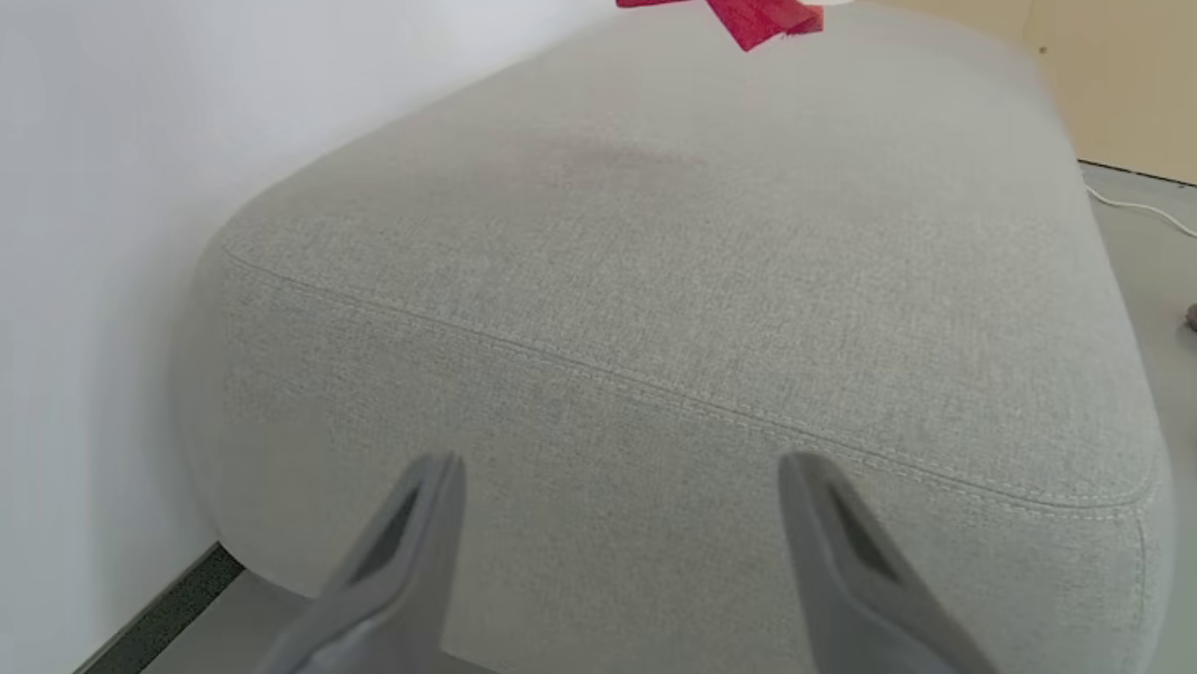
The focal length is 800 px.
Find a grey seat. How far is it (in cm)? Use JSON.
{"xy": [739, 273], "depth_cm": 41.2}
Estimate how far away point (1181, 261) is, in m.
1.45
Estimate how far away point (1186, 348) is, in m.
1.17
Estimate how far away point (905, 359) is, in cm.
37.5
